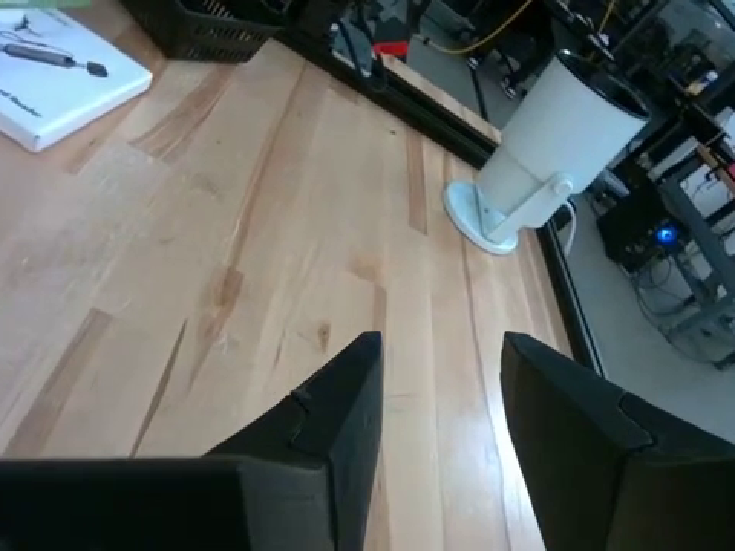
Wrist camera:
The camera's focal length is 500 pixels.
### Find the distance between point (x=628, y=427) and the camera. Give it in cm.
6.3

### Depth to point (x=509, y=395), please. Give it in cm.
9.9

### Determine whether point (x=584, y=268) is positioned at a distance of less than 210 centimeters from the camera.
no

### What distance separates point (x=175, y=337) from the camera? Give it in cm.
27.6

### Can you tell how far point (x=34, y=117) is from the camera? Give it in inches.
11.8

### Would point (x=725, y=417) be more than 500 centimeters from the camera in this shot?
no

